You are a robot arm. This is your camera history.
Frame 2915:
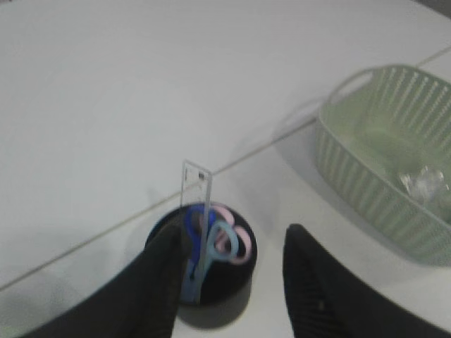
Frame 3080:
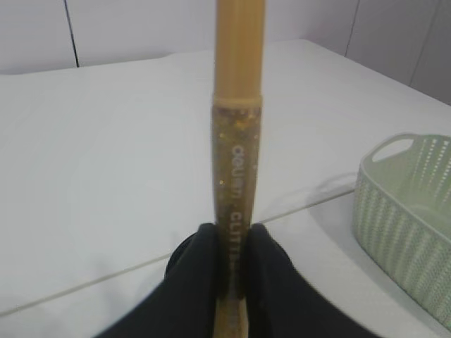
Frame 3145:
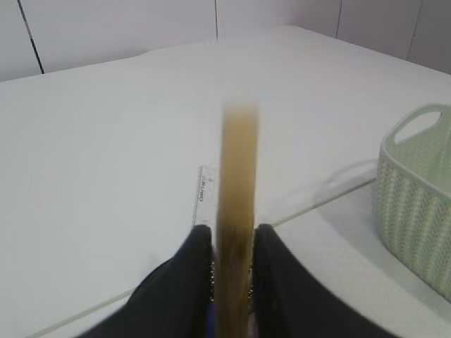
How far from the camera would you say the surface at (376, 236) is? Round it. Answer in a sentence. It's 12 inches away.
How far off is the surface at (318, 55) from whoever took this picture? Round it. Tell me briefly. 29 inches, roughly.
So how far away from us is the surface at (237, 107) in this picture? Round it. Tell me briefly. 21 inches from the camera.
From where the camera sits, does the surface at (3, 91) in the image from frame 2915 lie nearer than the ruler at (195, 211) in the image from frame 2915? no
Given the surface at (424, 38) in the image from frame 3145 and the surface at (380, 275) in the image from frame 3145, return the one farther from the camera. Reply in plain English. Looks like the surface at (424, 38) in the image from frame 3145.
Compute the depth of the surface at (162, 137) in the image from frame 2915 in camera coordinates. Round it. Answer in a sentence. It's about 18 inches away.
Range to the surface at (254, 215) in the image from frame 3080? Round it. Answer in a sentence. Its depth is about 16 inches.
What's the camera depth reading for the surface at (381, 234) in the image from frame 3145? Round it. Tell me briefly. Somewhere near 12 inches.
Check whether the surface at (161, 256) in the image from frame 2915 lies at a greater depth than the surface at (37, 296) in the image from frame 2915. no
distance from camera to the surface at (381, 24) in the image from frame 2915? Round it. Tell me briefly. Maybe 23 inches.
